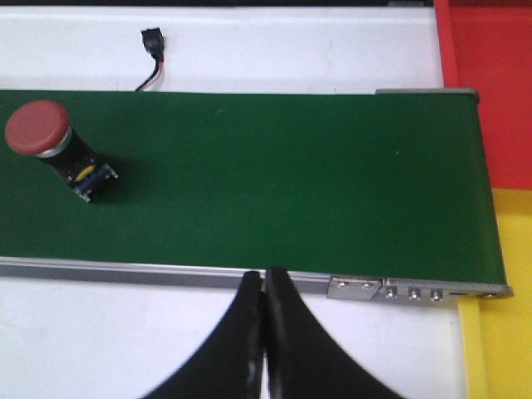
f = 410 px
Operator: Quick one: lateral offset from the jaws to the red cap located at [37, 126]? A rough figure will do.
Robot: 14cm to the left
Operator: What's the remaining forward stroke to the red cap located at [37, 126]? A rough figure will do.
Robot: 15cm
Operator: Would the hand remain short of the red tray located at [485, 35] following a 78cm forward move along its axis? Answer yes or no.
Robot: No
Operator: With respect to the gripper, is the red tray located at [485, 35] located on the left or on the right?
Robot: Right
